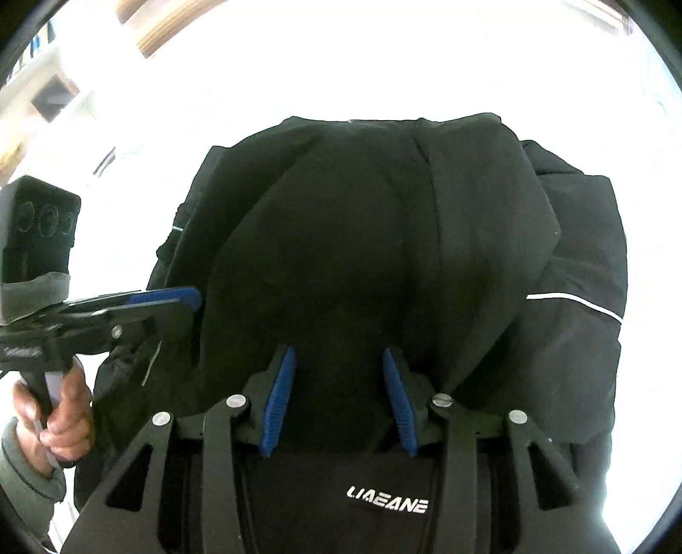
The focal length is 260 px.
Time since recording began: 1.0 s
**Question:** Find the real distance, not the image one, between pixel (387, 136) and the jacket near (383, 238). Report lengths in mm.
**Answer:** 78 millimetres

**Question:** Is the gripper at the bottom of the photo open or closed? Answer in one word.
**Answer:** Open

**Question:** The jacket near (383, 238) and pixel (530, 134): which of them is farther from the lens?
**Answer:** pixel (530, 134)

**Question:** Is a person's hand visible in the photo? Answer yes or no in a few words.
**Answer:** Yes, a hand is visible.

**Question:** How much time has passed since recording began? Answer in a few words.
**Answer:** 1.0 s

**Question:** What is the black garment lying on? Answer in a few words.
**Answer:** A white surface

